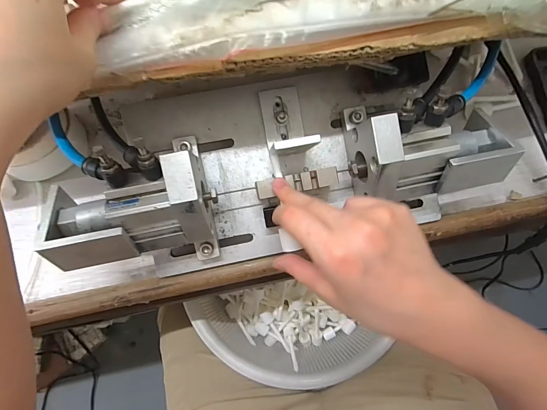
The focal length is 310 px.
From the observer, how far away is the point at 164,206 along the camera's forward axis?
0.224m

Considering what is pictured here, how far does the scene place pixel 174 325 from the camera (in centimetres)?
52.4

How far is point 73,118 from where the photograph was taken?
0.326 metres

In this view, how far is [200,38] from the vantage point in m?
0.195

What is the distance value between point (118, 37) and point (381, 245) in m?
0.204

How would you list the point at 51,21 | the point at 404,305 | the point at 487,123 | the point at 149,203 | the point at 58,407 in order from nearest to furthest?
the point at 51,21
the point at 404,305
the point at 149,203
the point at 487,123
the point at 58,407

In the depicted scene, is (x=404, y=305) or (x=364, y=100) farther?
(x=364, y=100)

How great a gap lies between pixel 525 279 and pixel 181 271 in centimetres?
124.3

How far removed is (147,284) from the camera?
0.960ft

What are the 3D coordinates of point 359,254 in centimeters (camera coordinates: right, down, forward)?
(4.9, 2.8, 17.9)

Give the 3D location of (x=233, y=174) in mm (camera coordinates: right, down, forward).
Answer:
(-38, -29, 292)

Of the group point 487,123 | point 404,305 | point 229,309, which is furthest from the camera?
point 229,309

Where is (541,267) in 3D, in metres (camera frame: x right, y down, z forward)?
(0.907, 0.210, 1.061)

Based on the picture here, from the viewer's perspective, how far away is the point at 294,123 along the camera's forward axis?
0.290 meters

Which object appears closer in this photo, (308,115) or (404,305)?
(404,305)

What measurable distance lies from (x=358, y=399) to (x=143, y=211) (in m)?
0.366

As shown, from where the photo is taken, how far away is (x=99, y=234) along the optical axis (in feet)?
0.739

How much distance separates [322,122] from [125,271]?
0.783 ft

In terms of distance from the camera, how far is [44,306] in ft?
0.948

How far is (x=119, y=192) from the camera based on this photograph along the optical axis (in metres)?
0.230

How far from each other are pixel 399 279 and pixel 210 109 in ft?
0.695

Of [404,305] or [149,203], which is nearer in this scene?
[404,305]

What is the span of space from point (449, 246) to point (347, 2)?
838 mm
